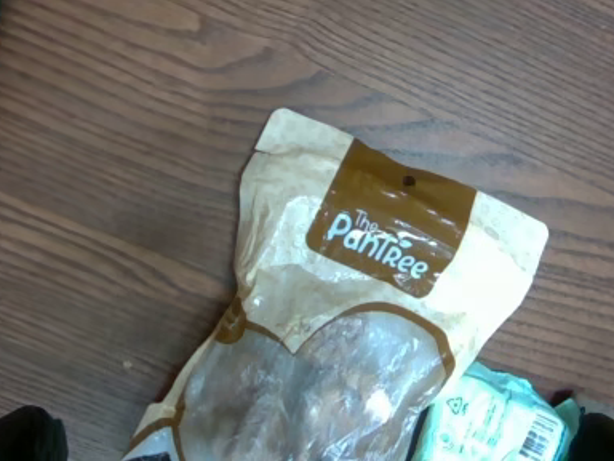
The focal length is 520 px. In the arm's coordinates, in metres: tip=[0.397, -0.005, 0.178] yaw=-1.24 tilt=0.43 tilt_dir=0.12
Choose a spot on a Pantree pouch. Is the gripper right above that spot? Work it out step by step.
Pantree pouch: at (389, 258)
Where the gripper would land: (278, 315)
Gap right in the picture: about 0.054 m
Gap up in the picture: about 0.026 m
Picture right, in the arm's axes = (cos(yaw), sin(yaw)) = (cos(-1.24), sin(-1.24)) = (0.325, -0.946)
Picture up, in the arm's axes = (-sin(yaw), cos(yaw)) = (0.946, 0.325)
Move = gap right * picture right + gap up * picture up = 0.054 * (0.325, -0.946) + 0.026 * (0.946, 0.325) = (0.042, -0.043) m
Target = tip + move = (0.397, -0.005) + (0.042, -0.043) = (0.439, -0.048) m
Distance to move = sqrt(0.042^2 + (-0.043)^2) = 0.060 m
Lined up (within 0.02 m)? 0.060 >= 0.02, so no
